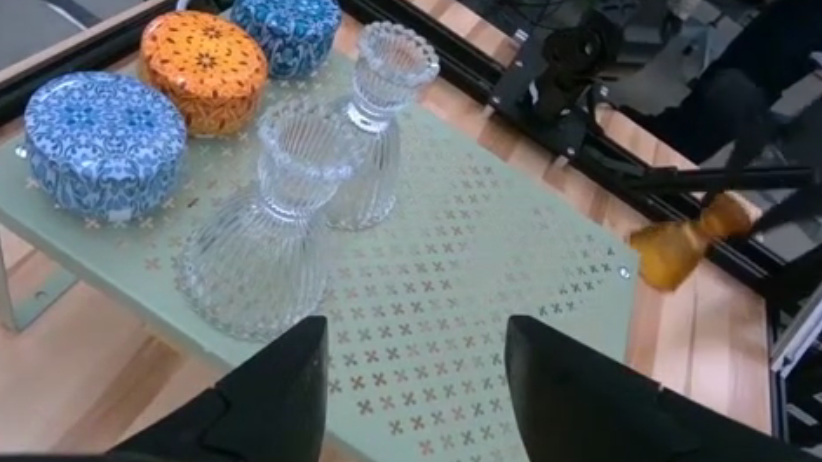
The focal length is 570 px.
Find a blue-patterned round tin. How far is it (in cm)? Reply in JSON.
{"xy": [105, 122], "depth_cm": 23.0}
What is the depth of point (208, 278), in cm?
23.6
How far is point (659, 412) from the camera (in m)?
0.07
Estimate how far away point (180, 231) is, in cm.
26.6
